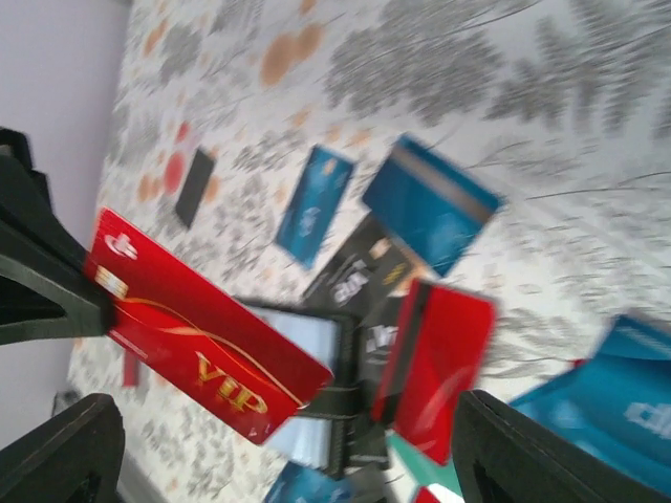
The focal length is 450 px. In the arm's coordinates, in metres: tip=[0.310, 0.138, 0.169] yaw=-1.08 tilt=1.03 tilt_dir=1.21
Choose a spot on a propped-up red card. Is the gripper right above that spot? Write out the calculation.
Propped-up red card: pixel (446, 319)
Spot straight below the gripper: (565, 393)
Error right in the picture ≈ -0.054 m
Error up in the picture ≈ 0.038 m
Picture right, in the arm's axes = (cos(yaw), sin(yaw)) = (cos(-1.08), sin(-1.08)) = (0.471, -0.882)
Picture up, in the arm's axes = (-sin(yaw), cos(yaw)) = (0.882, 0.471)
Move = error right × picture right + error up × picture up = -0.054 × (0.471, -0.882) + 0.038 × (0.882, 0.471) = (0.008, 0.066) m
New position = tip + move = (0.310, 0.138) + (0.008, 0.066) = (0.318, 0.204) m
Distance to move = √(0.008² + 0.066²) = 0.066 m
Lined up (within 0.02 m)? 0.066 ≥ 0.02, so no
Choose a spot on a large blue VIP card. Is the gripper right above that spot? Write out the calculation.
Large blue VIP card: pixel (424, 199)
Spot straight below the gripper: (565, 393)
Error right in the picture ≈ -0.061 m
Error up in the picture ≈ 0.110 m
Picture right, in the arm's axes = (cos(yaw), sin(yaw)) = (cos(-1.08), sin(-1.08)) = (0.471, -0.882)
Picture up, in the arm's axes = (-sin(yaw), cos(yaw)) = (0.882, 0.471)
Move = error right × picture right + error up × picture up = -0.061 × (0.471, -0.882) + 0.110 × (0.882, 0.471) = (0.068, 0.106) m
New position = tip + move = (0.310, 0.138) + (0.068, 0.106) = (0.378, 0.244) m
Distance to move = √(0.068² + 0.106²) = 0.126 m
Lined up (within 0.02 m)? 0.126 ≥ 0.02, so no
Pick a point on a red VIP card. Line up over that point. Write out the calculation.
Red VIP card: pixel (196, 335)
Spot straight below the gripper: (565, 393)
Error right in the picture ≈ -0.052 m
Error up in the picture ≈ 0.021 m
Picture right, in the arm's axes = (cos(yaw), sin(yaw)) = (cos(-1.08), sin(-1.08)) = (0.471, -0.882)
Picture up, in the arm's axes = (-sin(yaw), cos(yaw)) = (0.882, 0.471)
Move = error right × picture right + error up × picture up = -0.052 × (0.471, -0.882) + 0.021 × (0.882, 0.471) = (-0.006, 0.056) m
New position = tip + move = (0.310, 0.138) + (-0.006, 0.056) = (0.304, 0.194) m
Distance to move = √((-0.006)² + 0.056²) = 0.056 m
Already lined up (within 0.02 m)? 0.056 ≥ 0.02, so no
